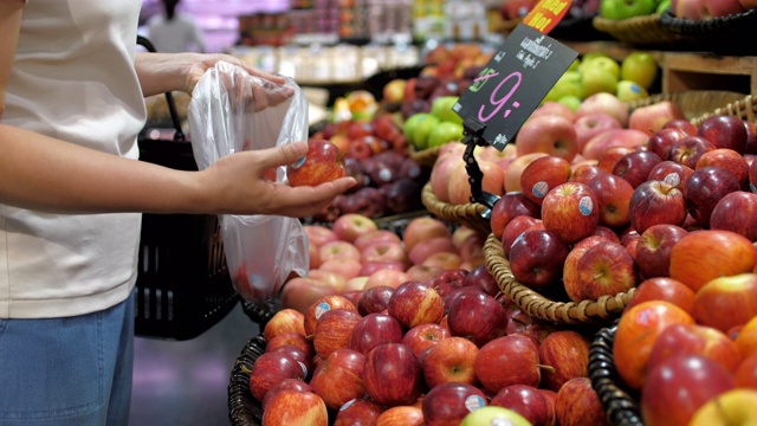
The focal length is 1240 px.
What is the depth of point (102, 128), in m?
1.172
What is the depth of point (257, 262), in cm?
144.3
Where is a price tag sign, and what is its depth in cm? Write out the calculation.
Location: (513, 83)
Edges: (477, 130), (563, 11)
Apparent size = sqrt((563 - 477)^2 + (130 - 11)^2) = 147 px
Real size: about 17.0 cm
Distance = focal length * real size / apparent size = 1240 * 17.0 / 147 = 143.4 cm
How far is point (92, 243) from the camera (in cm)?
119.0
